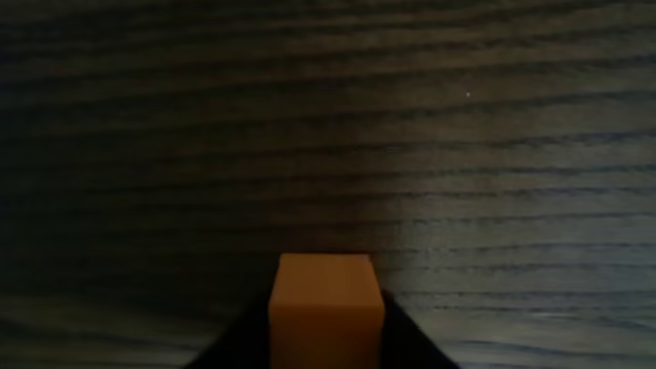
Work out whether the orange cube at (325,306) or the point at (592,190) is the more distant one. The point at (592,190)
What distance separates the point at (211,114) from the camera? 88 mm
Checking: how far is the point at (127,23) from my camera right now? 83 mm
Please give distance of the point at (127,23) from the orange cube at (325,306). 85 mm
